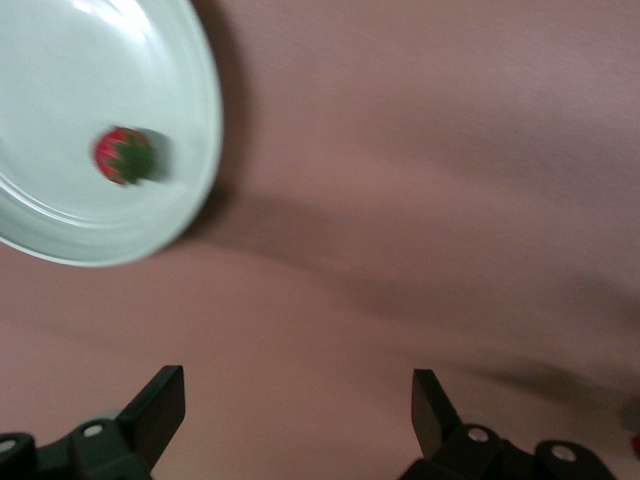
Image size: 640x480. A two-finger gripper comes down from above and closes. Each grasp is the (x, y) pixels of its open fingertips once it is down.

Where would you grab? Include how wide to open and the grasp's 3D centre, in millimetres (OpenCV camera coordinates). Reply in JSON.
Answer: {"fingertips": [[123, 205], [133, 97]], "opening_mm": 65, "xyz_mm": [-113, -52, 222]}

